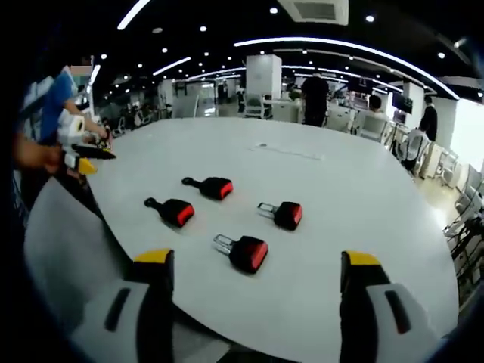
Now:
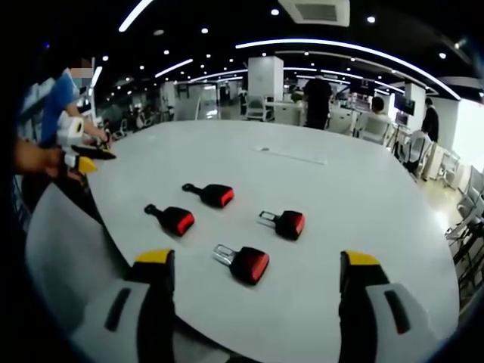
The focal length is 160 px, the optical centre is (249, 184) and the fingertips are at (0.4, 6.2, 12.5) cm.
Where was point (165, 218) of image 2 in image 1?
[165, 211]
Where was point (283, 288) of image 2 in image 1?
[283, 277]
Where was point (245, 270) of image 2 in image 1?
[244, 259]
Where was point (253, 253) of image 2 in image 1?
[252, 242]
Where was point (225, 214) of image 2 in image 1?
[224, 205]
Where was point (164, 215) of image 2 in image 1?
[164, 207]
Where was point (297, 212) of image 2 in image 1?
[295, 203]
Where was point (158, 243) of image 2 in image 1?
[158, 234]
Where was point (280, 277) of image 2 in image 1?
[280, 266]
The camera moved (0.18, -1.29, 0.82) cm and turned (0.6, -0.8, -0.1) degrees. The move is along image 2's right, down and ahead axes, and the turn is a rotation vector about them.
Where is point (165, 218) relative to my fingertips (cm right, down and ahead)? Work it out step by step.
Match in image 1: (165, 211)
Lens distortion: too large to triangulate
Estimated depth ≈ 28.1 cm
Right of the camera ≈ -16.7 cm
Down from the camera ≈ 6.9 cm
From the fingertips = (right, down, depth) − fingertips = (-16.7, 6.9, 28.1) − (0.4, 6.2, 12.5) = (-17.1, 0.7, 15.6) cm
Between the fingers? no
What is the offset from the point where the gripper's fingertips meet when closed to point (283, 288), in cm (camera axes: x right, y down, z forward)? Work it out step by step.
Match in image 1: (283, 277)
Lens distortion: too large to triangulate
Estimated depth ≈ 19.5 cm
Right of the camera ≈ 5.1 cm
Down from the camera ≈ 15.4 cm
From the fingertips = (right, down, depth) − fingertips = (5.1, 15.4, 19.5) − (0.4, 6.2, 12.5) = (4.7, 9.2, 7.0) cm
Between the fingers? no
